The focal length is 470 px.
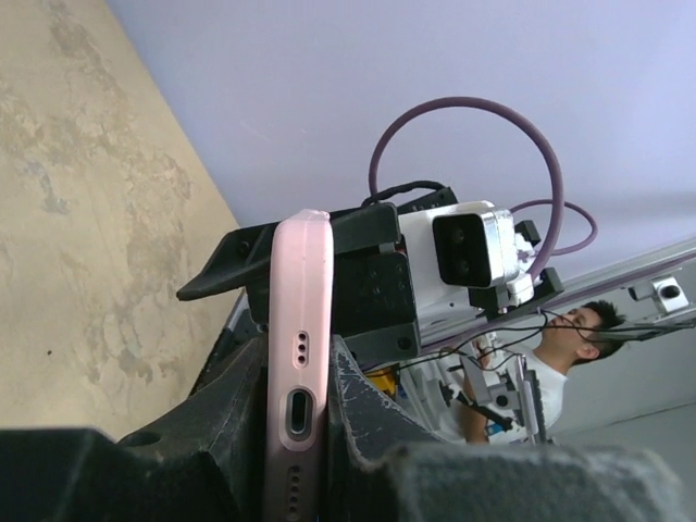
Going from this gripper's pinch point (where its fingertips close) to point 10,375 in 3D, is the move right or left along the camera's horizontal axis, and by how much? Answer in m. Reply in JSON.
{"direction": "left", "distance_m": 0.237}

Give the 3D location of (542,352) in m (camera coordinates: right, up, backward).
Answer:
(0.690, -0.328, -1.696)

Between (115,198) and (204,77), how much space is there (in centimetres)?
31.3

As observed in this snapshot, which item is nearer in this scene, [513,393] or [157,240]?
[157,240]

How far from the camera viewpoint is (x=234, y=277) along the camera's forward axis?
0.216 m

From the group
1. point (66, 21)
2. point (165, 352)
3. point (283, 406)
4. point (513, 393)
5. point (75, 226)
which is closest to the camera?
point (283, 406)

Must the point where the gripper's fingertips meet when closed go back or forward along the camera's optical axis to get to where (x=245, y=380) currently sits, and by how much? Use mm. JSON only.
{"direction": "back", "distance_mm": 47}

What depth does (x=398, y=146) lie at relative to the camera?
0.776 m

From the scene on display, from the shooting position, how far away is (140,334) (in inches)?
18.98

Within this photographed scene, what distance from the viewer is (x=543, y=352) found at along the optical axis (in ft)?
5.565

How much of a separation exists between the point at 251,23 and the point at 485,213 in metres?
0.601

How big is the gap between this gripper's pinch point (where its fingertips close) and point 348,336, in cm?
12.0

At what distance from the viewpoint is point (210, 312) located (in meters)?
0.627

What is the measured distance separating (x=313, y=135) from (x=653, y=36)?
514 millimetres

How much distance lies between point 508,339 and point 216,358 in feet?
1.911

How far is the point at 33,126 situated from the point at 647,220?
0.908m

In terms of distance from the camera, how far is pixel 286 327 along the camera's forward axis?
0.083 metres

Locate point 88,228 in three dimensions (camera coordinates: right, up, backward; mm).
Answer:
(-268, 33, -467)

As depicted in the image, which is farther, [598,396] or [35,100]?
[598,396]

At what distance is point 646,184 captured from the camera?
79.2cm

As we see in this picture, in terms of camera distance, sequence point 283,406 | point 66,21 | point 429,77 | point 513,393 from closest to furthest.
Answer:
point 283,406
point 66,21
point 429,77
point 513,393

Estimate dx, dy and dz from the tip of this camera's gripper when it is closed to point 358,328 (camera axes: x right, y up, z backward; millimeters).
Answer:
(21, -12, -119)

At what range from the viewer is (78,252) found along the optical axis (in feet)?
1.450

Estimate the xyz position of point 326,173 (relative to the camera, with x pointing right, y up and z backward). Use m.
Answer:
(-0.038, 0.150, -0.806)

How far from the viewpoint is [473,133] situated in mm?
760

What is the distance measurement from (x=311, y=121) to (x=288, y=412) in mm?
728

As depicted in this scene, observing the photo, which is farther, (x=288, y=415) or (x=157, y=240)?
(x=157, y=240)
